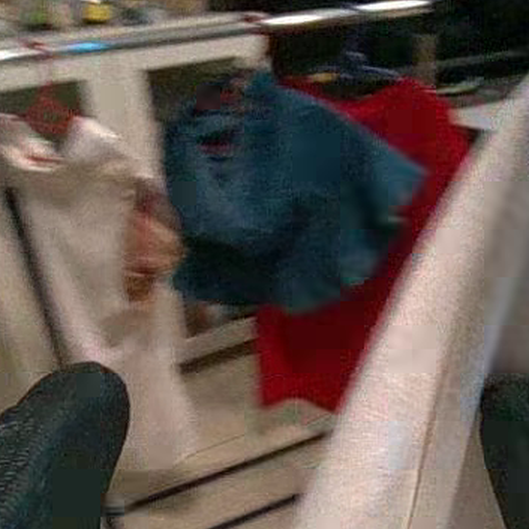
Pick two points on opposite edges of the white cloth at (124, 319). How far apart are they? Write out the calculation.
Actual span: about 51.5 cm
Edges: (64, 140), (173, 464)
Span in pixels = sqrt((173 - 64)^2 + (464 - 140)^2) = 342 px
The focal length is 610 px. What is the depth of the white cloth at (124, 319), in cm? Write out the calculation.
Depth = focal length * actual span / span in pixels = 610 * 51.5 / 342 = 91.9 cm
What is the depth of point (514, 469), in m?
0.087
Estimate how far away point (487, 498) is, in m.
0.108
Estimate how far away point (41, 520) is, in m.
0.067
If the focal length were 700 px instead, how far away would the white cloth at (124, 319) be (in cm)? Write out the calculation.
Depth = focal length * actual span / span in pixels = 700 * 51.5 / 342 = 105.4 cm
